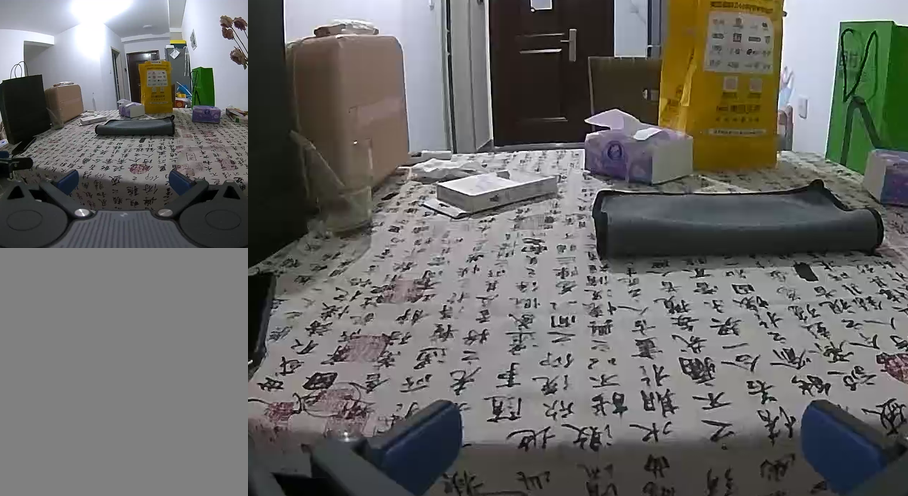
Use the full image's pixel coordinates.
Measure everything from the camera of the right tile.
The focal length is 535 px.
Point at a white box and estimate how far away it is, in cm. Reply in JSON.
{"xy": [498, 191], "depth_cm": 63.7}
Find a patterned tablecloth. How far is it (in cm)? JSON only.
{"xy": [565, 341], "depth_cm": 35.9}
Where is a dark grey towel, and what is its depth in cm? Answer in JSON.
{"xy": [737, 225], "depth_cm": 50.0}
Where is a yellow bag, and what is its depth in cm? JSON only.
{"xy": [726, 73], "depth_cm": 76.3}
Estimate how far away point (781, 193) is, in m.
0.668
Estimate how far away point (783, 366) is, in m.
0.331
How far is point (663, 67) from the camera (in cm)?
85.0
